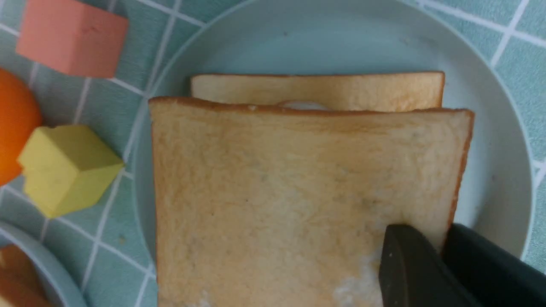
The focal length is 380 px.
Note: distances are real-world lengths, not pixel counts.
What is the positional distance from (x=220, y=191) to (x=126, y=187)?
0.144 meters

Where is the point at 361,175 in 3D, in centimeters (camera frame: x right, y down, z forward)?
(2.4, 0.5, 10.7)

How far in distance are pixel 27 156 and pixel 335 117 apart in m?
0.194

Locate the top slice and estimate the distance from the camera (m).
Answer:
(277,204), 0.114 m

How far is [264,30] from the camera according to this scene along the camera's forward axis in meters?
0.199

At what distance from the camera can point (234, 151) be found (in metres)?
0.113

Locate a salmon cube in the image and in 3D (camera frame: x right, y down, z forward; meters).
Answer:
(70, 38), at (-0.110, -0.064, 0.207)

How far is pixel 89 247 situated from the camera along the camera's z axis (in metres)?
0.251

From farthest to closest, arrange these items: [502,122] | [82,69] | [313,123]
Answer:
[82,69]
[502,122]
[313,123]

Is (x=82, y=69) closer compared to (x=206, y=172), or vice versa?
(x=206, y=172)

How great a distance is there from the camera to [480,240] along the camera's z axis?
100mm

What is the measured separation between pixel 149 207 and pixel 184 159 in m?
0.109

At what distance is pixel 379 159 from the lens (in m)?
0.105

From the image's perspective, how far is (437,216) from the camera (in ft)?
0.347

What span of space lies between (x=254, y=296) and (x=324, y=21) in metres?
0.135

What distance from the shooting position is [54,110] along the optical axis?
0.846 feet

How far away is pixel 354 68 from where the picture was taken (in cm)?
19.4

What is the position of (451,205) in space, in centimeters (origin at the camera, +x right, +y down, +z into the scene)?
(4.8, 1.3, 10.5)

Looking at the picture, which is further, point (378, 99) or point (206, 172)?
point (378, 99)
